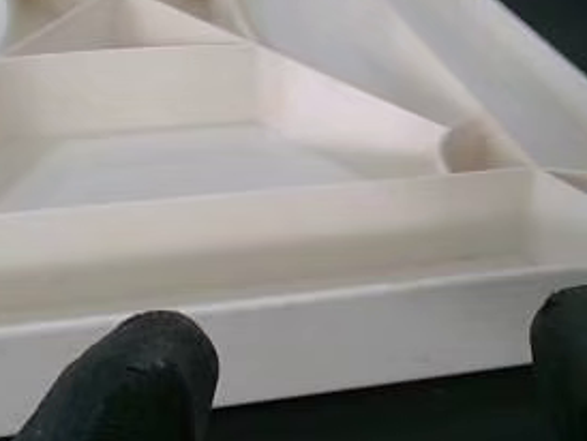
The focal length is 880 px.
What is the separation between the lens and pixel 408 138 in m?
0.299

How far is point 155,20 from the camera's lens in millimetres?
367

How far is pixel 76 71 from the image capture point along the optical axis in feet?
1.045

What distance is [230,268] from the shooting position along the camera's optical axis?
9.46 inches

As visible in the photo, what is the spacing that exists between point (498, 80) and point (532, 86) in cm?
1.7

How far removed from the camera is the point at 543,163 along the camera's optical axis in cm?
28.9

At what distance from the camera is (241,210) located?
0.238 m

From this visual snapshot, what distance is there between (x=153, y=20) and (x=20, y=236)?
167mm

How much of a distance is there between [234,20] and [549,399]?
1.048 ft

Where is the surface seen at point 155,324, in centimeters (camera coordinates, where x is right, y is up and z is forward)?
(-1.5, -1.1, 9.5)

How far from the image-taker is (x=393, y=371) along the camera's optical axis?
219 mm

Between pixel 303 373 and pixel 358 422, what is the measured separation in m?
0.018

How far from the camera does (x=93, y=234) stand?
230 mm

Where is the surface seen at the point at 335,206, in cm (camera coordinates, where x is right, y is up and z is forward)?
(1.1, 0.4, 24.3)

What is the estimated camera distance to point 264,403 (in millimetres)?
218

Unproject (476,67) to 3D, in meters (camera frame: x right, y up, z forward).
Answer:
(0.076, 0.064, 0.364)

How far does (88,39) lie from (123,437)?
31.0cm
